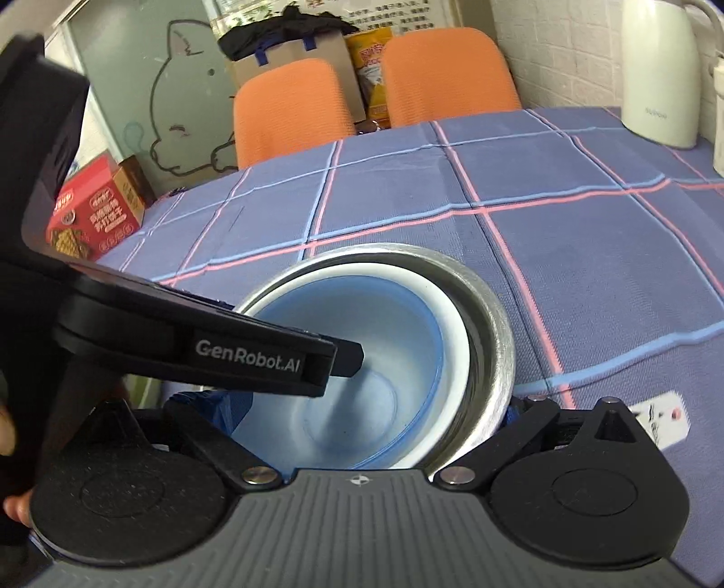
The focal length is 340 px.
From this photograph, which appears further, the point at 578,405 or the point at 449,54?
the point at 449,54

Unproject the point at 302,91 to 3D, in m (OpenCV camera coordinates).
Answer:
(-0.159, -0.539, 0.766)

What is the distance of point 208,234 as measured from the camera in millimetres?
360

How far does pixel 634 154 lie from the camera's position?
0.871 feet

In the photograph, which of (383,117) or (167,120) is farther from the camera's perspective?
(167,120)

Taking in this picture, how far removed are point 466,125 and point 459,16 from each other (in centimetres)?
99.6

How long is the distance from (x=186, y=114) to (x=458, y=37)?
48.04 inches

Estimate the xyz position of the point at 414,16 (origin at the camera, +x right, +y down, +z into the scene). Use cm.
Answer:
(19.2, -104.5, 93.4)

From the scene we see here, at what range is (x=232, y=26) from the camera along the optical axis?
94.1 centimetres

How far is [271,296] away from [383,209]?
167mm

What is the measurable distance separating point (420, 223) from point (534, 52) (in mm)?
945

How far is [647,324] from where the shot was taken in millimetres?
138

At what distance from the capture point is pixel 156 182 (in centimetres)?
147.8

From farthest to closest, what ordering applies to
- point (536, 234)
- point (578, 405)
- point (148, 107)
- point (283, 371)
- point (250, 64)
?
point (148, 107)
point (250, 64)
point (536, 234)
point (578, 405)
point (283, 371)

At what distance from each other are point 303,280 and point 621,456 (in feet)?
0.461

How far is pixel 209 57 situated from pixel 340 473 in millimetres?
1588

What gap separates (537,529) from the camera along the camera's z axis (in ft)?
0.127

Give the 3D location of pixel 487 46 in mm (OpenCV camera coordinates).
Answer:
(336, -673, 683)

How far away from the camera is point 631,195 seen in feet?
0.715

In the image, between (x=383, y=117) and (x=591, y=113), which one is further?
(x=383, y=117)

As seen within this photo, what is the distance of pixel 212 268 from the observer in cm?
30.0

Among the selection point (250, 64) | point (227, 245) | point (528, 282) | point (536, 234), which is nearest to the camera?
point (528, 282)

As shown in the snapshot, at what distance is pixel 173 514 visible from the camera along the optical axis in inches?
1.60
